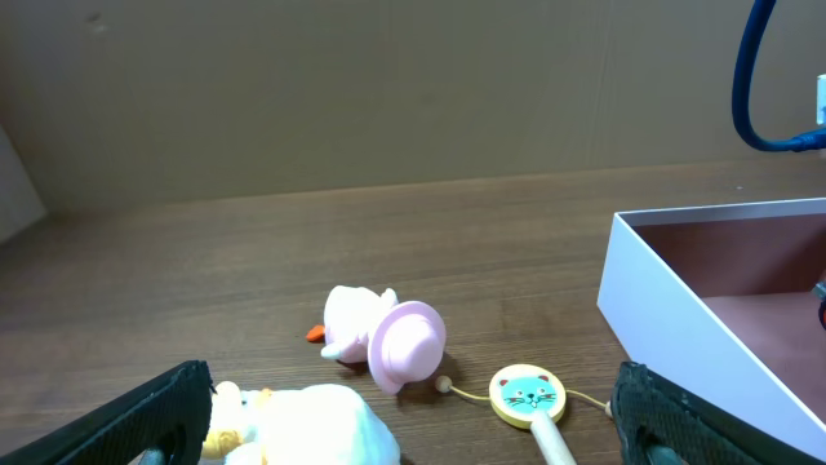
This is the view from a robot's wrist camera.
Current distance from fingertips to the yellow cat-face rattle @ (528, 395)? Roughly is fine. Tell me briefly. That's about 21 cm.
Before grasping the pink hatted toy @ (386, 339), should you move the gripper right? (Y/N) N
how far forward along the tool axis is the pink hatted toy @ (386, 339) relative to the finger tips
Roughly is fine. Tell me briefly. The pink hatted toy @ (386, 339) is 15 cm ahead.
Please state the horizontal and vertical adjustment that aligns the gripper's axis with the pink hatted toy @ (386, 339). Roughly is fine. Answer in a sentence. It's 2 cm to the left and 11 cm down in the gripper's frame.
